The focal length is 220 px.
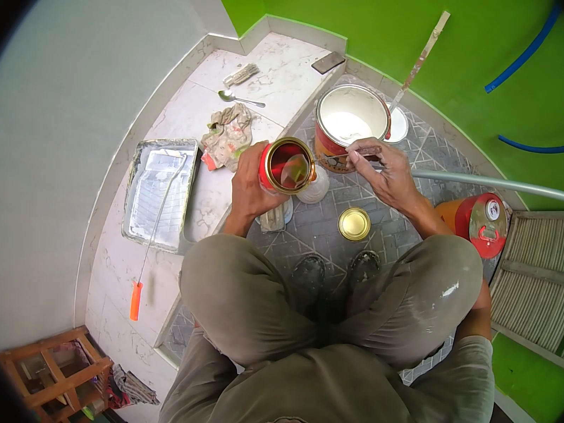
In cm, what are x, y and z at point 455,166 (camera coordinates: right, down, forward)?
(64.4, -17.0, 60.8)

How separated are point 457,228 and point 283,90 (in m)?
0.662

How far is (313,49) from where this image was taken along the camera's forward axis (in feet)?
2.020

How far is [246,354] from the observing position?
259 millimetres

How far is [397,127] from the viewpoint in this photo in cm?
63.9

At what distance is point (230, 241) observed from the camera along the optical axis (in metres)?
0.248

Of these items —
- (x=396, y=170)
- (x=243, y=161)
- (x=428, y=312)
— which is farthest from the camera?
(x=243, y=161)

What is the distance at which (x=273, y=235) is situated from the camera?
672mm

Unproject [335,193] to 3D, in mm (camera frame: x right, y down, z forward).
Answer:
(164, -56, 658)

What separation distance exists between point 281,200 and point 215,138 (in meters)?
0.319

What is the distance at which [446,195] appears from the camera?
0.604m

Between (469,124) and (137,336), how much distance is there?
1514 mm

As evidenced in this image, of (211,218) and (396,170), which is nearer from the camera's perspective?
(396,170)

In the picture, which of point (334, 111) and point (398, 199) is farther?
point (334, 111)

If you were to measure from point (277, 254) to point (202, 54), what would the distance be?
81.1cm

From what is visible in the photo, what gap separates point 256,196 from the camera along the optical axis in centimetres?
41.6

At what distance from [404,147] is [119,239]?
113.4cm

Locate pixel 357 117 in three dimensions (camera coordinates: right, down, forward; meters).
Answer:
(0.218, -0.278, 0.566)

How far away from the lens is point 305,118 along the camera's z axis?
65.9 cm

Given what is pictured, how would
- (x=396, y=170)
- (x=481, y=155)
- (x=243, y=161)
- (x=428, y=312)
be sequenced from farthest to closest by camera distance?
1. (x=481, y=155)
2. (x=243, y=161)
3. (x=396, y=170)
4. (x=428, y=312)

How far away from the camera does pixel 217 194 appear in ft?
2.087

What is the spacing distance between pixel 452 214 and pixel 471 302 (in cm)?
45.6
